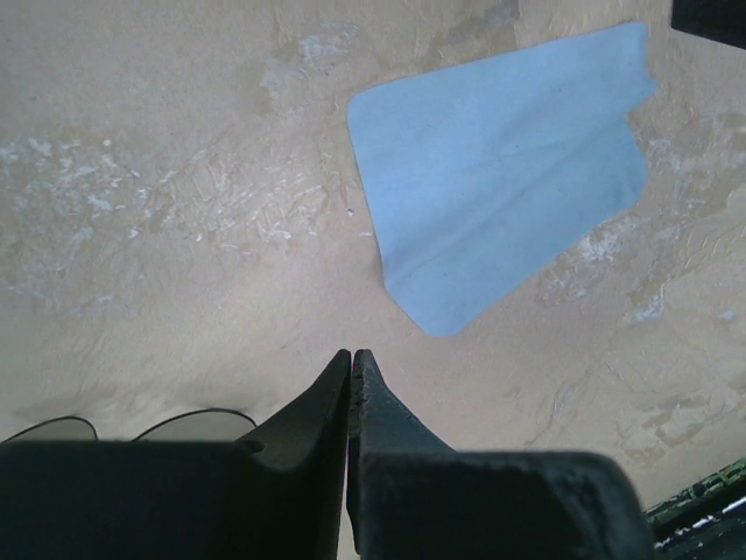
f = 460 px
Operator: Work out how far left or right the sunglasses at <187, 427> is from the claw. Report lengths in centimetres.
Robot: Approximately 10.0 centimetres left.
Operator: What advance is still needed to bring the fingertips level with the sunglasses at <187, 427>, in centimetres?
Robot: Looks like 3.1 centimetres.
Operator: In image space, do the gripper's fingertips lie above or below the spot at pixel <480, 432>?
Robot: The gripper's fingertips appear above the spot at pixel <480, 432> in the shot.
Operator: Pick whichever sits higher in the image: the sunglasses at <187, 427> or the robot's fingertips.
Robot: The robot's fingertips are higher in the image.
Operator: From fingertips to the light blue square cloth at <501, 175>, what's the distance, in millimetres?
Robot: It's 120 millimetres.
